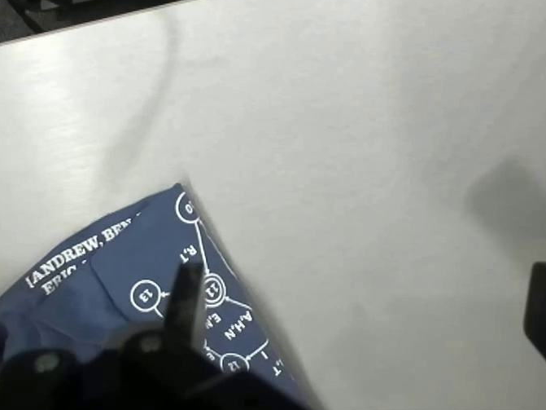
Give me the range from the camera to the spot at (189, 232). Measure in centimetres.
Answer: It's about 50.2 cm away.
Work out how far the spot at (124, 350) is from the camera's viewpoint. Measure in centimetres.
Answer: Roughly 11.2 cm from the viewpoint.
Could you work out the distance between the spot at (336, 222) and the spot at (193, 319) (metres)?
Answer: They're about 0.410 m apart.
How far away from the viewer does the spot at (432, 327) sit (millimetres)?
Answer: Looks like 555 mm.
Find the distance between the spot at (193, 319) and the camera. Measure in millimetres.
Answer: Maybe 127 mm.
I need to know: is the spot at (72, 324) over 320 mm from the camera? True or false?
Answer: true
